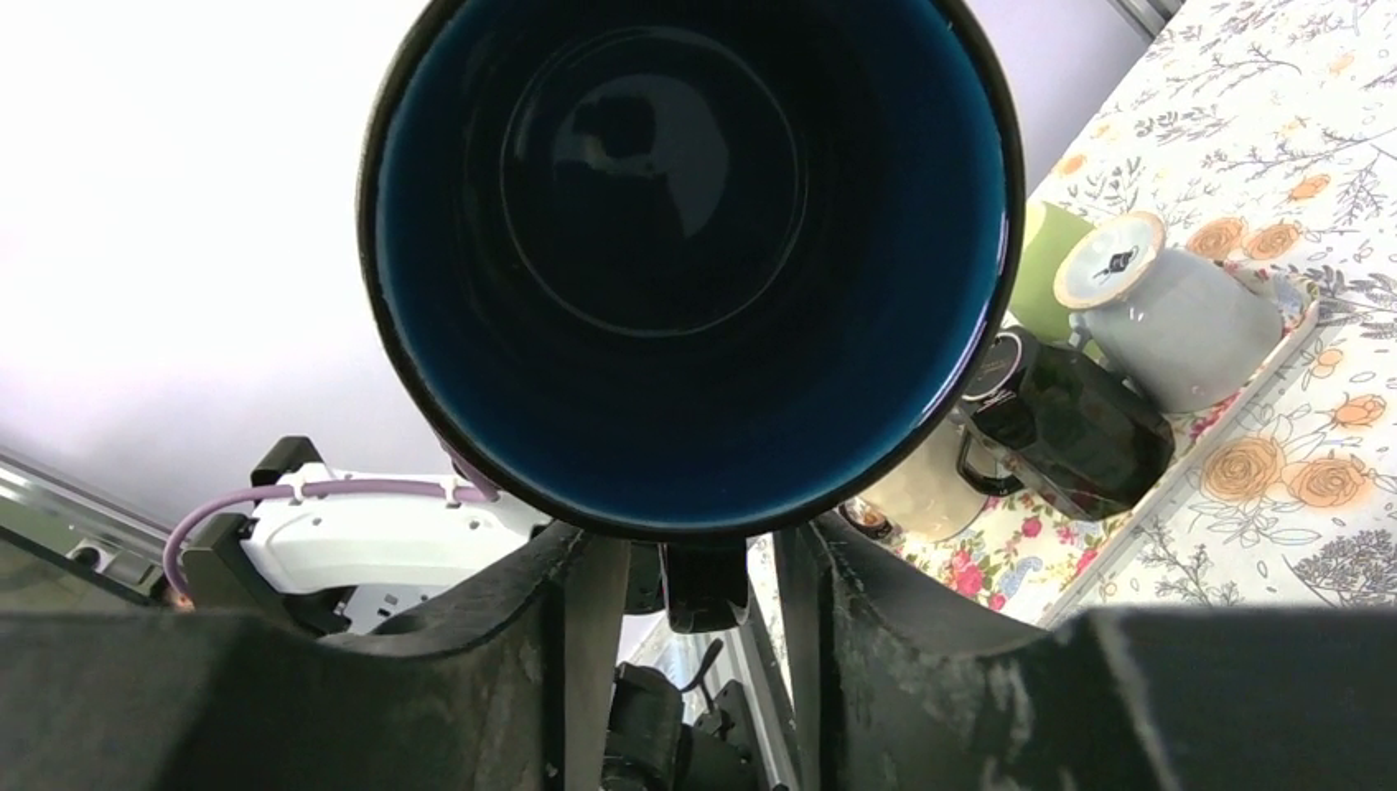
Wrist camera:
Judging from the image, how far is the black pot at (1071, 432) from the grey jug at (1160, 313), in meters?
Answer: roughly 0.080 m
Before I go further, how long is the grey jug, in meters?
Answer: roughly 0.118 m
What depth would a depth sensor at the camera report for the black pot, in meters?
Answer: roughly 0.395 m
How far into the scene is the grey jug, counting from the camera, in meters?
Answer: roughly 0.386 m
